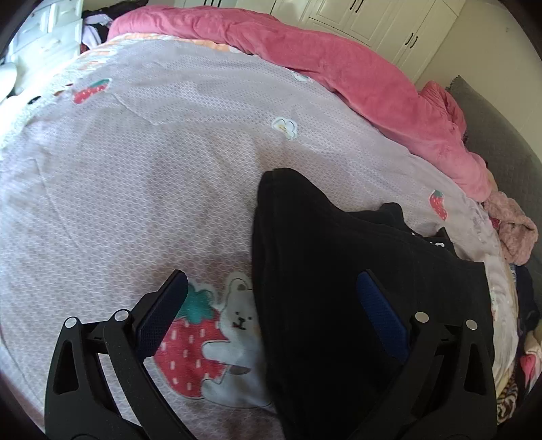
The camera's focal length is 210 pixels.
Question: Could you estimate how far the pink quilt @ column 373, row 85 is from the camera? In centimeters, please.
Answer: 33.9 centimeters

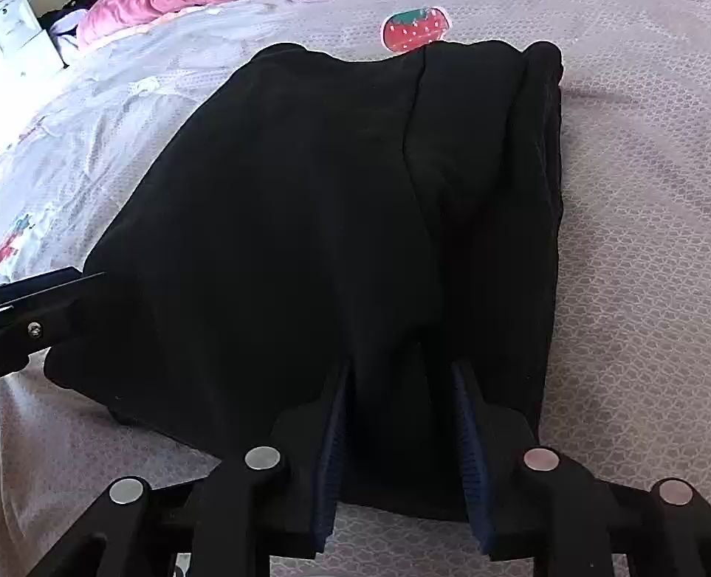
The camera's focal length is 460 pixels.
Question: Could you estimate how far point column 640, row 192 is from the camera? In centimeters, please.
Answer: 17.6 centimeters

